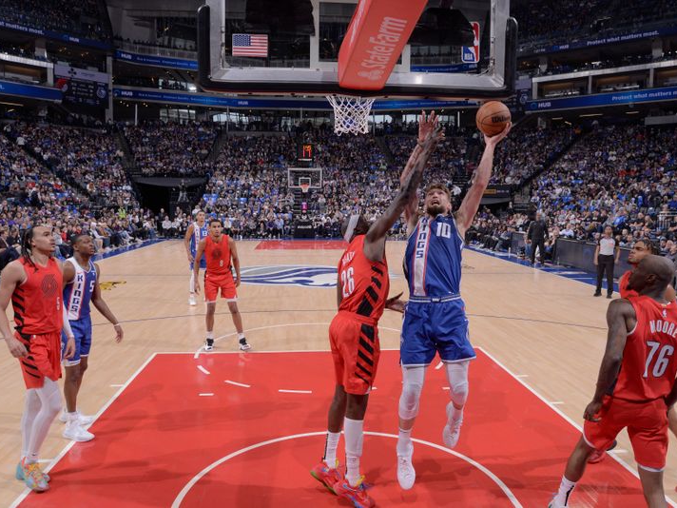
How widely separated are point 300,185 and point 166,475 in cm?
2841

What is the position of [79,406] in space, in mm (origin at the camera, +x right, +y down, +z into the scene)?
(-2529, 1492, 5391)

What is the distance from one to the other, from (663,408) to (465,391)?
48.8 inches

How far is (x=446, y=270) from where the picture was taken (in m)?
3.83

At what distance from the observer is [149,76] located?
135 ft

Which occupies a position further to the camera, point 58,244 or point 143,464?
point 58,244

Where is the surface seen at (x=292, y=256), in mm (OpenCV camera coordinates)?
(-1656, 87, 19668)

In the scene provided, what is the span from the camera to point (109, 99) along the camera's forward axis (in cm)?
3701

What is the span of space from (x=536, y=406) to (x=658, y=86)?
3382cm

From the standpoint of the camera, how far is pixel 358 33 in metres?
5.88

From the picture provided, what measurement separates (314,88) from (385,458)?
447cm

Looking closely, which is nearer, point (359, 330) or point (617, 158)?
point (359, 330)

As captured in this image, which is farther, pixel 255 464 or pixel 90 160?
pixel 90 160

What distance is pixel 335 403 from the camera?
12.6 feet

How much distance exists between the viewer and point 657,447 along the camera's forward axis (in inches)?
114

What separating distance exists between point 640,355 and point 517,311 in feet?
24.9

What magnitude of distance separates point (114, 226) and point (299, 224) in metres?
9.05

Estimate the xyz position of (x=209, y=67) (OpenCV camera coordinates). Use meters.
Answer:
(-1.53, -2.23, 6.53)

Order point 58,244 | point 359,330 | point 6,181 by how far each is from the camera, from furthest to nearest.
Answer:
point 6,181, point 58,244, point 359,330

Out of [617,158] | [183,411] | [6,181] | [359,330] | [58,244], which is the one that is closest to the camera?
[359,330]

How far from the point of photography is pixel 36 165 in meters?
28.9

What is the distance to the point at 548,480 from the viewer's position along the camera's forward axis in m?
3.88

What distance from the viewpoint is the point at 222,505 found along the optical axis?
141 inches
